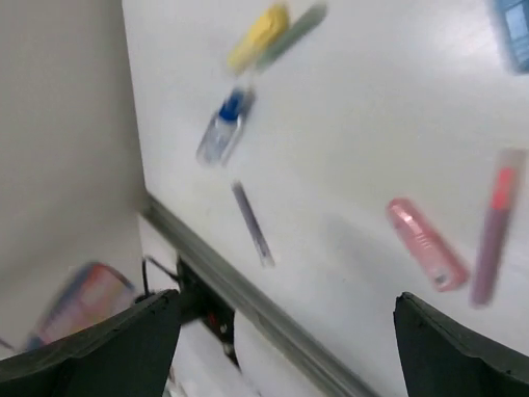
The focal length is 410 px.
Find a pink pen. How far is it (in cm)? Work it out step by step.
Position in the image: (444, 269)
Edge pixels: (395, 199), (457, 287)
Size in pixels = sqrt((457 - 395)**2 + (287 - 199)**2) = 108 px
Actual size ~ 8.4 cm
Depth = focal length * actual size / size in pixels = 410 * 8.4 / 108 = 31.9 cm
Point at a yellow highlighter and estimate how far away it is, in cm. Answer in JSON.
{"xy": [270, 25], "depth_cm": 37.8}
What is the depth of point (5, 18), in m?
0.613
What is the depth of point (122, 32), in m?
0.715
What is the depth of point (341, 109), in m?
0.360
